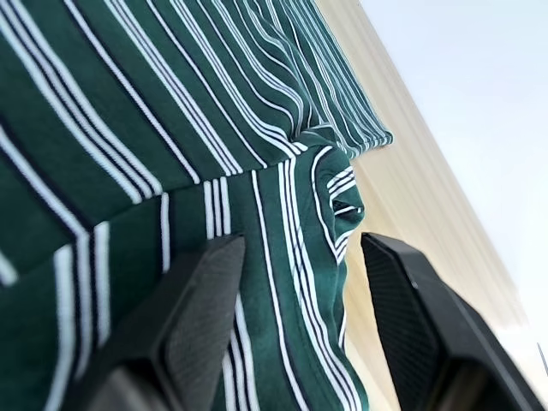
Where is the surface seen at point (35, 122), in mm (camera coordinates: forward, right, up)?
(81, -77, 31)

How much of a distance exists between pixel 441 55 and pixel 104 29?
56.8cm

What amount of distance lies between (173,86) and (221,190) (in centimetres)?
5.5

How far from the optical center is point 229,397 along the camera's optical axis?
92 millimetres

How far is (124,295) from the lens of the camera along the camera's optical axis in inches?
3.22

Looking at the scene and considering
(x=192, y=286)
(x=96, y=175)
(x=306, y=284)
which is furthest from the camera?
(x=306, y=284)

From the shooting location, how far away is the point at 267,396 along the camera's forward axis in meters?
0.100

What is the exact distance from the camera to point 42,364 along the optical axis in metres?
0.066

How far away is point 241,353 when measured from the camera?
0.099 metres

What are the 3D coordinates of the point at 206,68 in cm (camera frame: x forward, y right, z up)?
(14.5, -4.0, 8.6)

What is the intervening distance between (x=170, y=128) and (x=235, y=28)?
0.119 m

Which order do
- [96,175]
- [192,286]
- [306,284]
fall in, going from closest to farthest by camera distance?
[192,286], [96,175], [306,284]

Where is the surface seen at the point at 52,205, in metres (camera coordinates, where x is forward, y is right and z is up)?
(0.077, -0.067, 0.005)

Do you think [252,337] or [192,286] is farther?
[252,337]

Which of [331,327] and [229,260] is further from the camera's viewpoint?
[331,327]

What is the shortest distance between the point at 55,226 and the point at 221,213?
5.5 centimetres

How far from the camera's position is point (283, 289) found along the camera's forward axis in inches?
4.63

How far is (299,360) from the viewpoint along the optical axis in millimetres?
113

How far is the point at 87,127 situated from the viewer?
0.091 metres

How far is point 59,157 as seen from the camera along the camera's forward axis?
0.271 feet

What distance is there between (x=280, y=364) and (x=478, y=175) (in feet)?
1.921

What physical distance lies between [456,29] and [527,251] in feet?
1.469

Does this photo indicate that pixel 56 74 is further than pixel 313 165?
No
